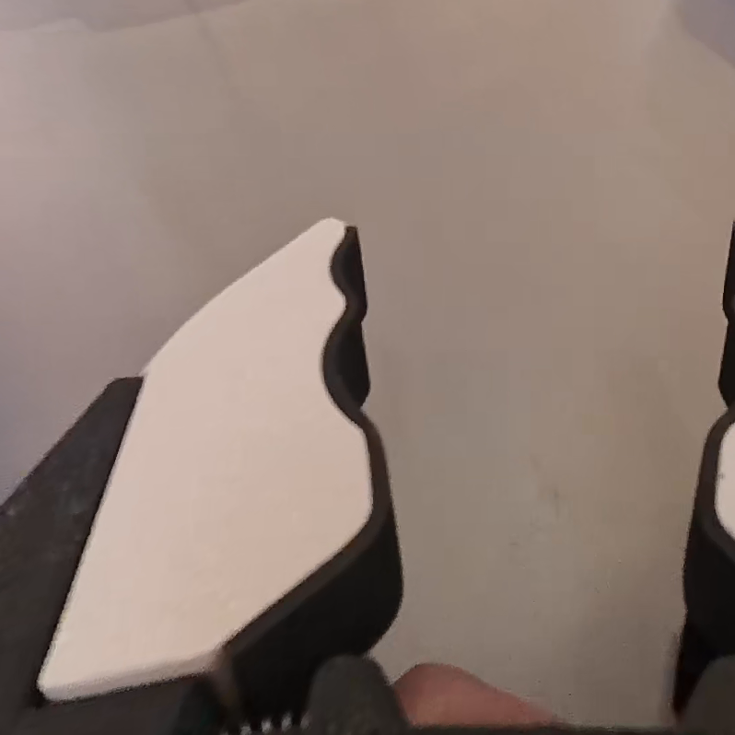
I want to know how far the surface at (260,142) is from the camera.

Estimated at 31.3cm.

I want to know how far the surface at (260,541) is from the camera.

Estimated at 7.7cm.

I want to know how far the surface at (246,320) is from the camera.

Estimated at 10.6cm.

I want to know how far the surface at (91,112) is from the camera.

Estimated at 33.5cm.

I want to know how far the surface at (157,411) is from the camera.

Estimated at 9.4cm.

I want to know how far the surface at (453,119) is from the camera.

Estimated at 30.9cm.

